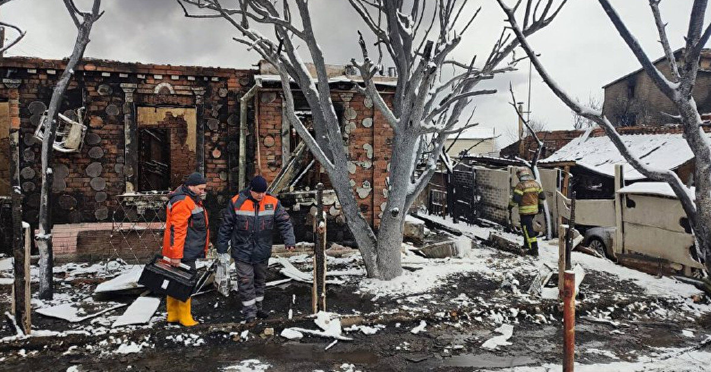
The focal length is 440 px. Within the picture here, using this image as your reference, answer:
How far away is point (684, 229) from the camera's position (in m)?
7.34

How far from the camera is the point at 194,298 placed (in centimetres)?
646

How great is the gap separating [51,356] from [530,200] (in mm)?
9204

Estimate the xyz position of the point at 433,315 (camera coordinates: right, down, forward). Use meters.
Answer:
(1.03, 1.71, 5.77)

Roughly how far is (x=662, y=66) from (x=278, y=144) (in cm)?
3073

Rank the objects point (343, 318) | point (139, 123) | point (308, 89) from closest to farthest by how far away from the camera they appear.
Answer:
point (343, 318) → point (308, 89) → point (139, 123)

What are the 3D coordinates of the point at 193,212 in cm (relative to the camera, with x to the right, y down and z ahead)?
(-208, 34, 559)

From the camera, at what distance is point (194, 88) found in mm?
9375

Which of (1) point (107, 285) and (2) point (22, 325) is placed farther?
(1) point (107, 285)

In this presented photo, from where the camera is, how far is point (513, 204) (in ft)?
34.3

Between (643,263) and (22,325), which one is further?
(643,263)

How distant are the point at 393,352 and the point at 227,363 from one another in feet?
5.89

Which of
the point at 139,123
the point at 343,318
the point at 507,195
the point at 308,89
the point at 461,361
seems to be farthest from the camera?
the point at 507,195

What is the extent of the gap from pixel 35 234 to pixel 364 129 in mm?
6988

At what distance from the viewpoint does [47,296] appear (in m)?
6.27

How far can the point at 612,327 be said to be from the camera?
5.66 m

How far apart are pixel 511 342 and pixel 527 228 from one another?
5067 mm

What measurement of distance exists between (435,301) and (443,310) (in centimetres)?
44

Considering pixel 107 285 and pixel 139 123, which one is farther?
pixel 139 123

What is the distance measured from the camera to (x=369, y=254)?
7.38m

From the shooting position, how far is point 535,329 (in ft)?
18.3

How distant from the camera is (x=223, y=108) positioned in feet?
31.3

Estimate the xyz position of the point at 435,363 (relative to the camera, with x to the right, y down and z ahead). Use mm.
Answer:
(855, 1892, 4629)
